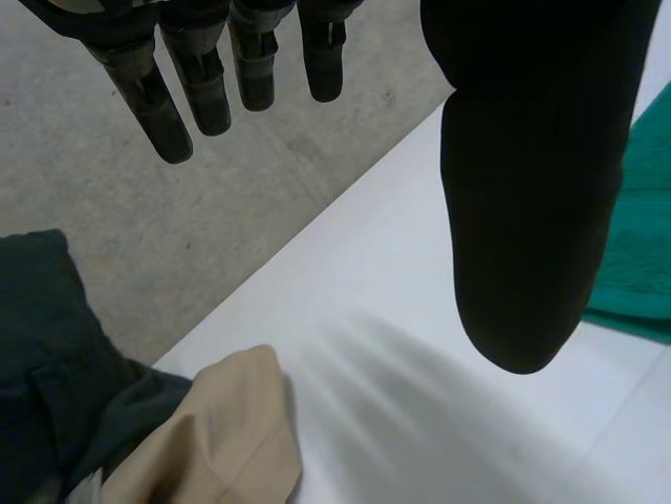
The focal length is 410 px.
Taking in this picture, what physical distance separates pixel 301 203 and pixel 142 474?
500 mm

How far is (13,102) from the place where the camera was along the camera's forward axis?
0.506m

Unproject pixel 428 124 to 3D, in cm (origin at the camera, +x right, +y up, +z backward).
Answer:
(15.8, 22.6, -70.9)

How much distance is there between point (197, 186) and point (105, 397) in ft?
1.285

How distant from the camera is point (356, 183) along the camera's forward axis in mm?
696

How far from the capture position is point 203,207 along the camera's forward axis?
0.618 metres

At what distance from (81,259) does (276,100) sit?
0.364 metres

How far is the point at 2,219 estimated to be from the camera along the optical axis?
20.44 inches

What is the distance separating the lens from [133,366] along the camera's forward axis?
0.350m

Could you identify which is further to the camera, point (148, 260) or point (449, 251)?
point (148, 260)

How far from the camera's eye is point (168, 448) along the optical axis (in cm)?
23.5

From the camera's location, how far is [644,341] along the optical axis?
7.81 inches

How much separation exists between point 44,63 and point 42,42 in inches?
0.96

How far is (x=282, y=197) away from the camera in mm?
665

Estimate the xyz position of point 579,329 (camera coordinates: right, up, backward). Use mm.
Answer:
(134, -41, -225)

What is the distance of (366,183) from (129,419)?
0.491 metres

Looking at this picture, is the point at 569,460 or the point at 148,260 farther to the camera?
the point at 148,260

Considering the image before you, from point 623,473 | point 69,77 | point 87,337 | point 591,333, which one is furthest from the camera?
point 69,77

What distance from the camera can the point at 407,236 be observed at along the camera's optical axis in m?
0.426

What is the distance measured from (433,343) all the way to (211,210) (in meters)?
0.446

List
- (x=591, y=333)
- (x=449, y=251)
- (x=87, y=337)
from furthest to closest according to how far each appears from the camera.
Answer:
(x=449, y=251)
(x=87, y=337)
(x=591, y=333)

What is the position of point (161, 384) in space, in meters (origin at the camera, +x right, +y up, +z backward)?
(-0.146, -0.108, -0.342)

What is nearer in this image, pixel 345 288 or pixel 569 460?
pixel 569 460
